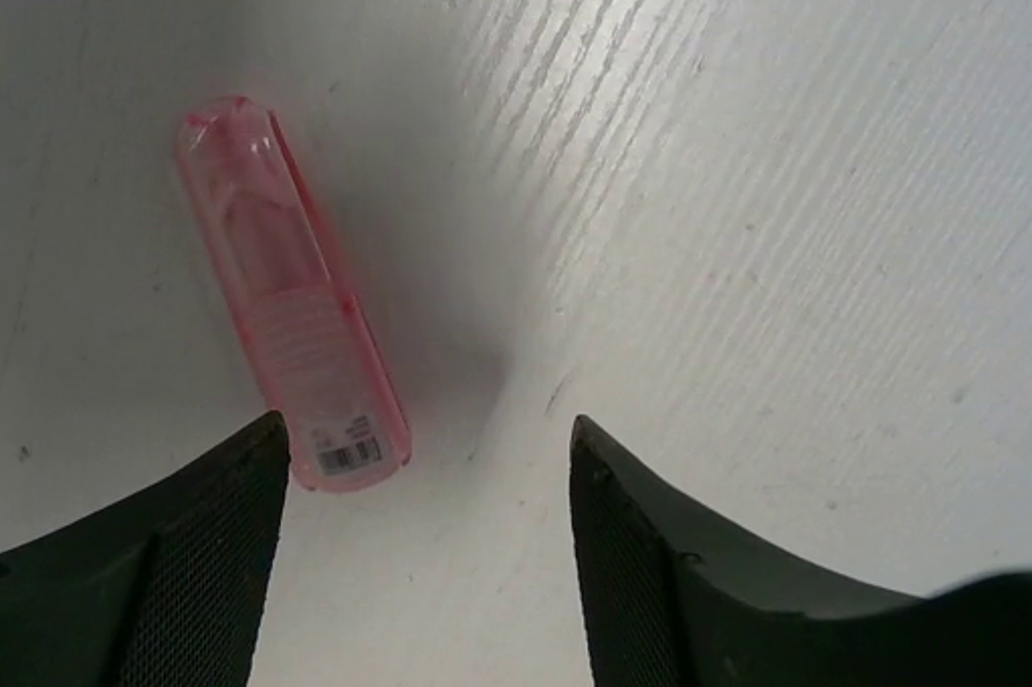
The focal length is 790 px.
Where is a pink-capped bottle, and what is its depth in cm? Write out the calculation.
Pixel: (277, 259)
Opposite edges: (214, 101), (363, 485)
Span in the image = sqrt((363 - 214)**2 + (485 - 101)**2) = 412 px
Actual span ~ 8.3 cm
Depth = focal length * actual span / span in the image = 790 * 8.3 / 412 = 15.9 cm
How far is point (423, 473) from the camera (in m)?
0.188
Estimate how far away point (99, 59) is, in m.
0.144
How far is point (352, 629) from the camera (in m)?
0.206
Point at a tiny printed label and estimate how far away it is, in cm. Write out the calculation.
Pixel: (348, 447)
Opposite edges: (316, 453), (377, 438)
Span in the image = sqrt((377 - 316)**2 + (453 - 438)**2) = 63 px
Actual span ~ 1.3 cm
Depth = focal length * actual span / span in the image = 790 * 1.3 / 63 = 16.3 cm
